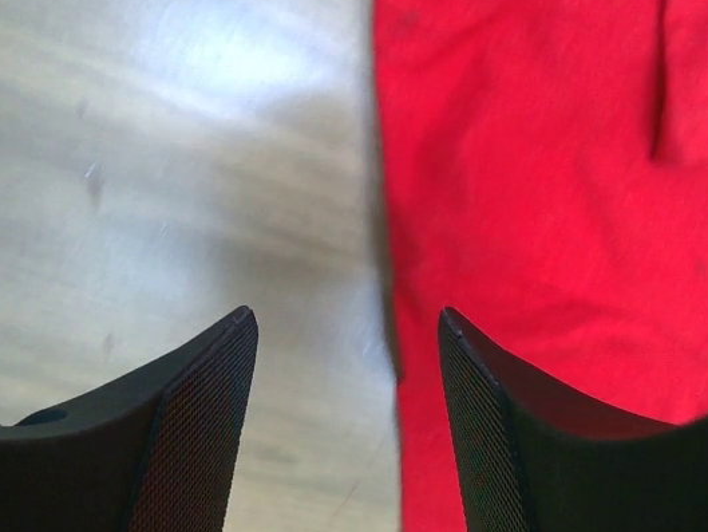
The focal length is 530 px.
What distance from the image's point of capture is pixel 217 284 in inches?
7.52

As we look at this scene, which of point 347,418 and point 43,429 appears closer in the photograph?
point 43,429

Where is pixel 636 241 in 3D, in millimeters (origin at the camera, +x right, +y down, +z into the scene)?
(112, -10, 204)

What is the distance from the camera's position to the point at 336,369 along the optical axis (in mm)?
205

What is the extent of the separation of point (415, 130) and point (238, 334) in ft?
0.32

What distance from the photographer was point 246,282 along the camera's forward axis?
0.630 ft

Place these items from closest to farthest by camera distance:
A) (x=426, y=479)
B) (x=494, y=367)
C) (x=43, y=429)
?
(x=43, y=429)
(x=494, y=367)
(x=426, y=479)

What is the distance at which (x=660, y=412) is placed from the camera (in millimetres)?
229

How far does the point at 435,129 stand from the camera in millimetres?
183

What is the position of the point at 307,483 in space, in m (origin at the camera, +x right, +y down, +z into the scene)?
(-0.019, 0.089, 0.217)

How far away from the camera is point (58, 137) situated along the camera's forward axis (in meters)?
0.17

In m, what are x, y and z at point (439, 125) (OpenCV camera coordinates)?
(0.030, -0.050, 0.183)

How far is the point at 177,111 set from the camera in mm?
174

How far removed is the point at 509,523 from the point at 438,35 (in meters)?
0.15

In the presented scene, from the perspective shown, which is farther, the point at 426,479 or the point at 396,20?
the point at 426,479

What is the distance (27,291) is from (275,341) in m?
0.09

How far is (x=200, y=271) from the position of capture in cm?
18.9

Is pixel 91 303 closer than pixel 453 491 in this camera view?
Yes

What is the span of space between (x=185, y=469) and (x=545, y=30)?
17.2 centimetres

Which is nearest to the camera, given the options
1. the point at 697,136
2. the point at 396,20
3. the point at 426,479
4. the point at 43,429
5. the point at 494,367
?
the point at 43,429

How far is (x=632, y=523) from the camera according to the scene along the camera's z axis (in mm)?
48

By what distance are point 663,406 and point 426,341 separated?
11.7 cm

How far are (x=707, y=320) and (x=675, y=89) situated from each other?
0.330 ft
